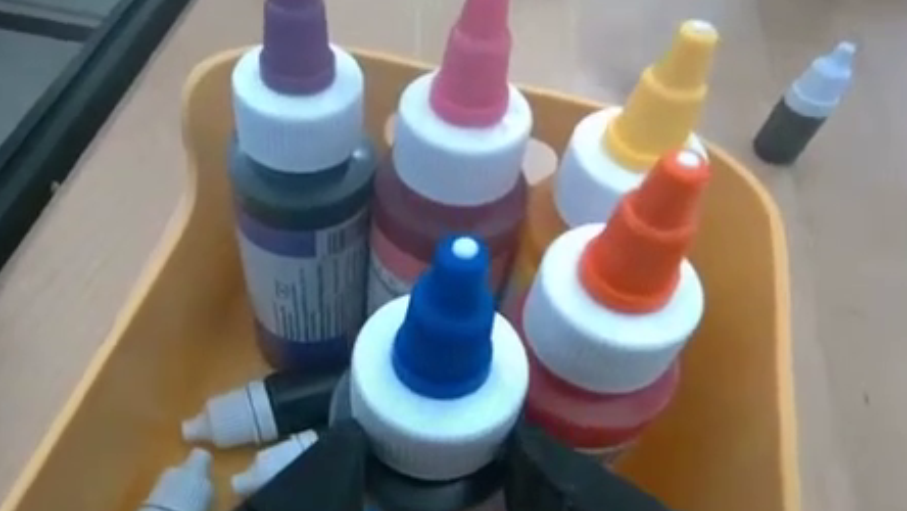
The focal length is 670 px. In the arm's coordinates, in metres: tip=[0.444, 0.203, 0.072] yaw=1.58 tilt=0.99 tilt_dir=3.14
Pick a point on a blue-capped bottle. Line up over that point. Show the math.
Blue-capped bottle: at (430, 405)
Going straight down, the gripper lands at: (444, 465)
Error right in the picture: about -0.004 m
Error up in the picture: about 0.001 m
Picture right, in the arm's axes = (cos(yaw), sin(yaw)) = (cos(1.58), sin(1.58)) = (-0.009, 1.000)
Picture up, in the arm's axes = (-sin(yaw), cos(yaw)) = (-1.000, -0.009)
Move = error right * picture right + error up * picture up = -0.004 * (-0.009, 1.000) + 0.001 * (-1.000, -0.009) = (-0.001, -0.004) m
Target = tip + move = (0.444, 0.203) + (-0.001, -0.004) = (0.443, 0.199) m
Length of the move = sqrt((-0.001)^2 + (-0.004)^2) = 0.004 m
Already lined up (within 0.02 m)? 0.004 < 0.02, so yes
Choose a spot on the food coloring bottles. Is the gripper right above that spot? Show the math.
Food coloring bottles: at (481, 211)
Going straight down, the gripper lands at: (444, 465)
Error right in the picture: about 0.009 m
Error up in the picture: about 0.052 m
Picture right, in the arm's axes = (cos(yaw), sin(yaw)) = (cos(1.58), sin(1.58)) = (-0.009, 1.000)
Picture up, in the arm's axes = (-sin(yaw), cos(yaw)) = (-1.000, -0.009)
Move = error right * picture right + error up * picture up = 0.009 * (-0.009, 1.000) + 0.052 * (-1.000, -0.009) = (-0.052, 0.009) m
Target = tip + move = (0.444, 0.203) + (-0.052, 0.009) = (0.392, 0.212) m
Length of the move = sqrt((-0.052)^2 + 0.009^2) = 0.053 m
Lined up (within 0.02 m)? 0.053 >= 0.02, so no
